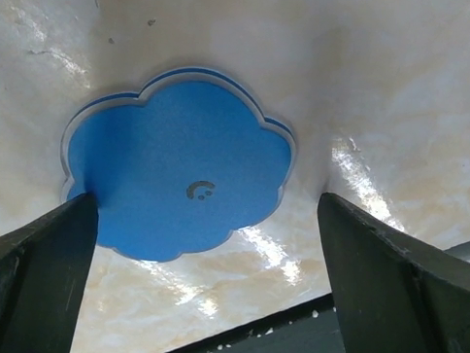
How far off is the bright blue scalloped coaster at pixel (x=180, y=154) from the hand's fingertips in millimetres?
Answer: 21 mm
